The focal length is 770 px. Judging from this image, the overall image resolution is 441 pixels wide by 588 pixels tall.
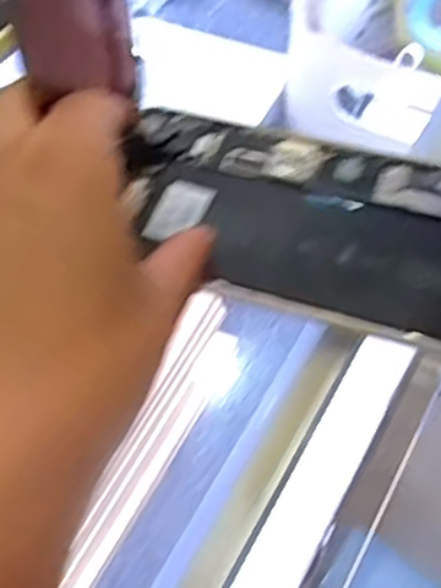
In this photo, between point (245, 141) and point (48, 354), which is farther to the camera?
point (245, 141)

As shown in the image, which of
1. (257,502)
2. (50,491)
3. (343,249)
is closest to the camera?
(50,491)

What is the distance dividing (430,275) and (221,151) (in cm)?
8.9

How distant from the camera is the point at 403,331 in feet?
0.79

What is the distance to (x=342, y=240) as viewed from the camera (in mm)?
263

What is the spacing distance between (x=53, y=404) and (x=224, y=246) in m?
0.11

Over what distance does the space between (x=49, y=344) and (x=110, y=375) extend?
0.02 metres

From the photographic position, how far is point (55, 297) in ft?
0.56

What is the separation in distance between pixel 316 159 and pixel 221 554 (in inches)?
5.68

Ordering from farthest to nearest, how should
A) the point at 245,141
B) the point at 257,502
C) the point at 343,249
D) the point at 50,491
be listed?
the point at 245,141 → the point at 343,249 → the point at 257,502 → the point at 50,491

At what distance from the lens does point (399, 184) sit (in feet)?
0.92

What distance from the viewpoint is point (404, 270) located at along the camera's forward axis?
25.8 cm

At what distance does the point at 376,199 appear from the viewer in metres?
0.28

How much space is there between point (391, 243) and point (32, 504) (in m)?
0.16

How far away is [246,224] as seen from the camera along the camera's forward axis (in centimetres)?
26.9

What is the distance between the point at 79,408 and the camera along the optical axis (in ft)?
0.54

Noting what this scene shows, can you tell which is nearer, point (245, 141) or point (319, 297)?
point (319, 297)

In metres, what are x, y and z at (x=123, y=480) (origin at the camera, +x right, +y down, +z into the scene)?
(-0.030, 0.058, 0.234)

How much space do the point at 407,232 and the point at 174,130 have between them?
0.307 feet

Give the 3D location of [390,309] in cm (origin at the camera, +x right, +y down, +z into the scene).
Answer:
(5.3, 0.5, 24.5)

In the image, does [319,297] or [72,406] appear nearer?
[72,406]

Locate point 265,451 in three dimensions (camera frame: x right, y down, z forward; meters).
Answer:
(0.014, 0.050, 0.244)

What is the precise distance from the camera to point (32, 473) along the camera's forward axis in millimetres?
154
